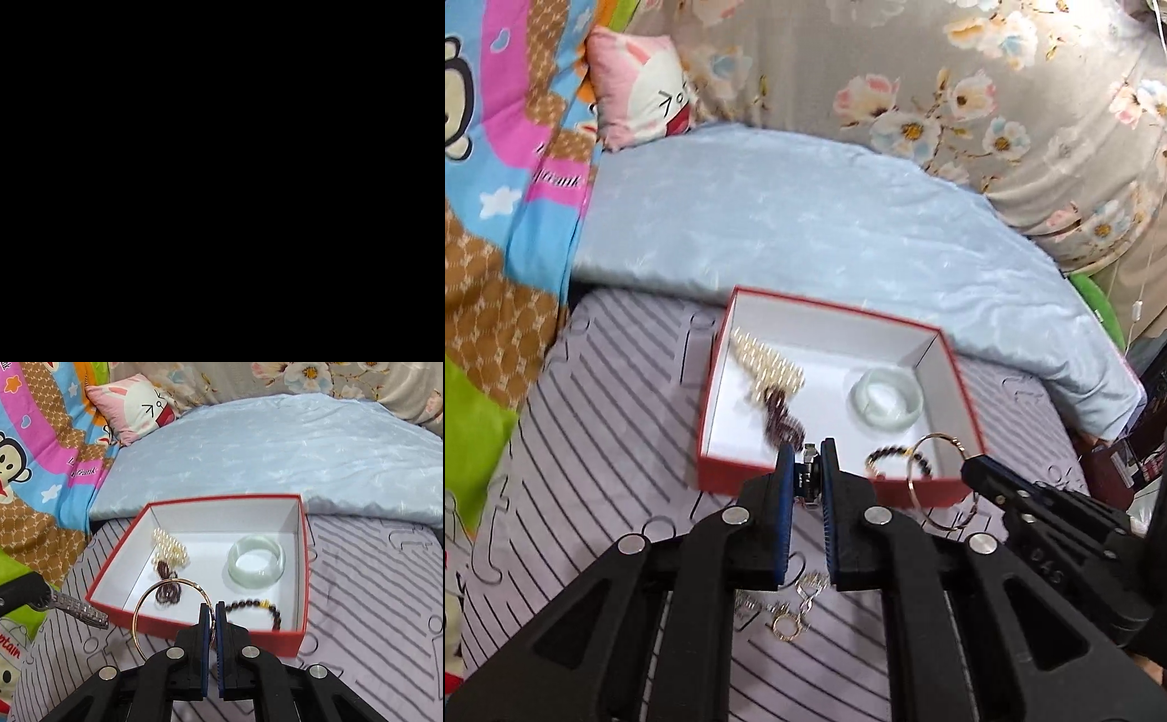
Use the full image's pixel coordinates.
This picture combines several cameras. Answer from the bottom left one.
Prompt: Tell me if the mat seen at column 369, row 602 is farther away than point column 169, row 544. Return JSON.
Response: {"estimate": false}

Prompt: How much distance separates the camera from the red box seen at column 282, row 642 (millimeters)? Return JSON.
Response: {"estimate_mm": 154}

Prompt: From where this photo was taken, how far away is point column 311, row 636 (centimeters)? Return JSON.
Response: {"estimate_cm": 19.4}

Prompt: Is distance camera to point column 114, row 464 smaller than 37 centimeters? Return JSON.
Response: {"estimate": false}

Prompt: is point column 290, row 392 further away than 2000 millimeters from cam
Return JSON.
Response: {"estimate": false}

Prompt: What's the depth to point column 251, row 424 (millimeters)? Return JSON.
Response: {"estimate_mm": 629}

